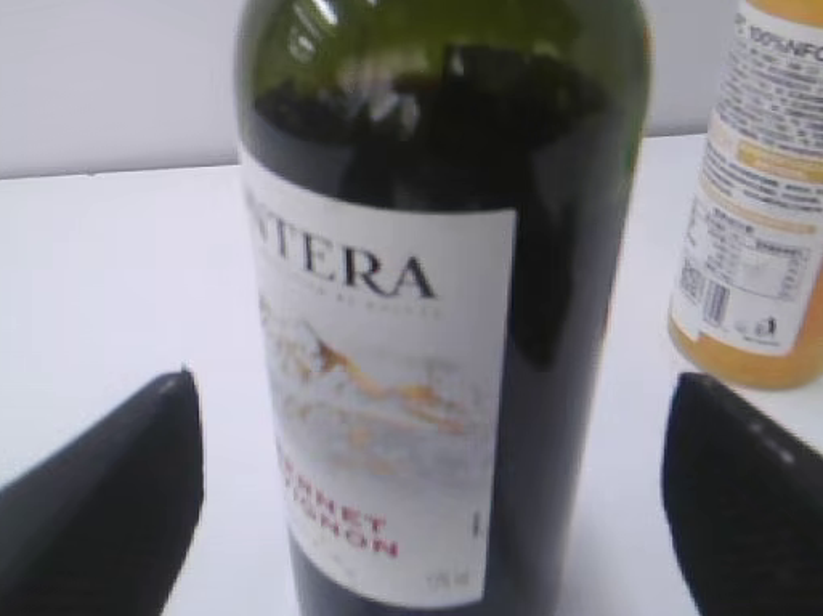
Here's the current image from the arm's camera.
> State the gripper-frame displacement from the fingertips to the bottle seen at [817, 114].
Right by 0.107 m, up by 0.023 m, forward by 0.114 m.
